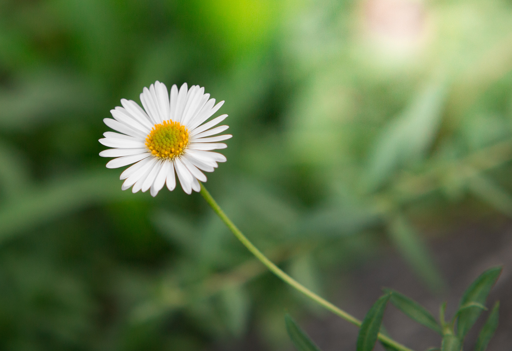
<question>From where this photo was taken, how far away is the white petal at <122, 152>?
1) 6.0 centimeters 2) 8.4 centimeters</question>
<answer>2) 8.4 centimeters</answer>
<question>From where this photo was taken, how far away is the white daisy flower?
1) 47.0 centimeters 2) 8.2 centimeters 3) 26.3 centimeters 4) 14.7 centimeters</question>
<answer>2) 8.2 centimeters</answer>
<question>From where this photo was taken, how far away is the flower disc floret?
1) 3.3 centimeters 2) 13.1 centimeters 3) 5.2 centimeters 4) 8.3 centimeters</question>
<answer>4) 8.3 centimeters</answer>
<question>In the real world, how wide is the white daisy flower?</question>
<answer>2.0 centimeters.</answer>
